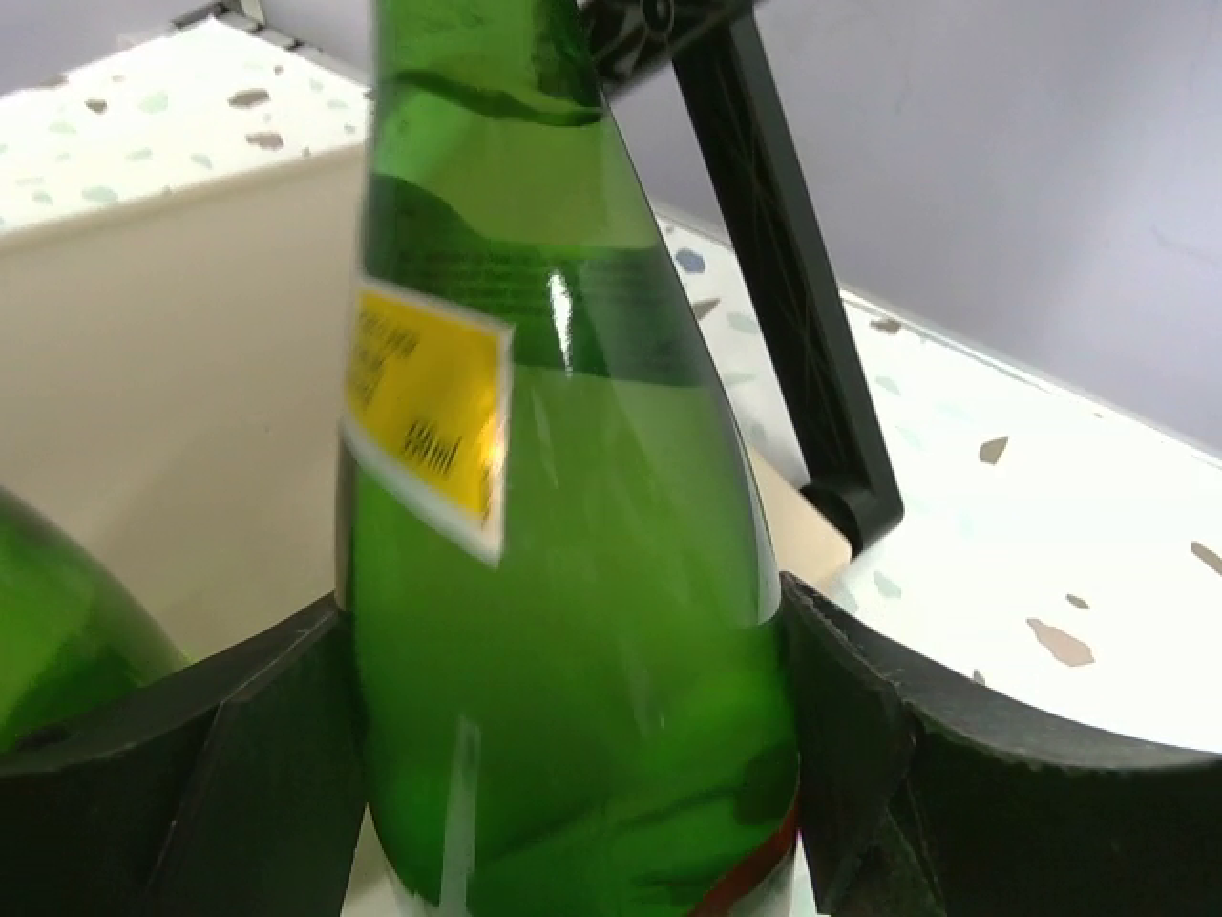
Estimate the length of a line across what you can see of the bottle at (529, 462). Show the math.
Physical size ≈ 5.4 cm
Opposite edges: (340, 482), (739, 440)
Size in pixels = √((739 - 340)² + (482 - 440)²) = 401 px
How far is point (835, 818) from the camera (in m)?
0.103
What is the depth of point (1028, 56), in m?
0.270
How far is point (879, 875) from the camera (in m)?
0.087
